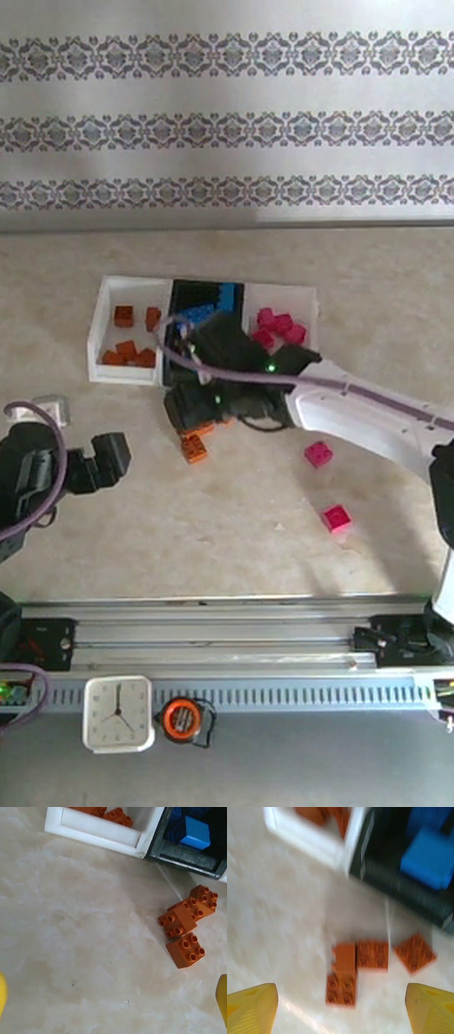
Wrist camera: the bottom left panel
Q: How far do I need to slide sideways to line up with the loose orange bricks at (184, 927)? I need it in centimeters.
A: 8.2 cm to the right
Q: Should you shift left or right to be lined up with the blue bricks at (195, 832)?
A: Right
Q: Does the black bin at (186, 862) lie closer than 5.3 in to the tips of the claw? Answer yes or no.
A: No
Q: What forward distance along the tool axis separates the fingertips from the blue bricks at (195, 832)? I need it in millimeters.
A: 214 mm
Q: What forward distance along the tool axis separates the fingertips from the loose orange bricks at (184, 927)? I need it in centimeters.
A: 13.3 cm
